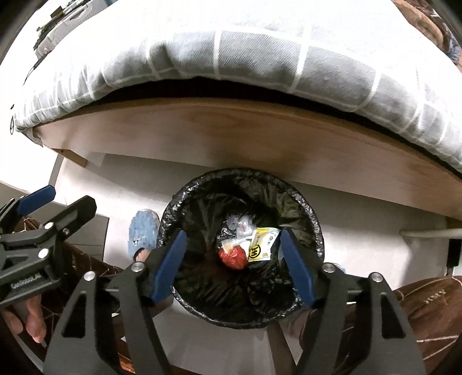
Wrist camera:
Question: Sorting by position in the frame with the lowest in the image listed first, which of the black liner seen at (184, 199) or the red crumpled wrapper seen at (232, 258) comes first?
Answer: The red crumpled wrapper.

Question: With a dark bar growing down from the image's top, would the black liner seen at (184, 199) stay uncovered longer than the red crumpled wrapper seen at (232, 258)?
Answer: No.

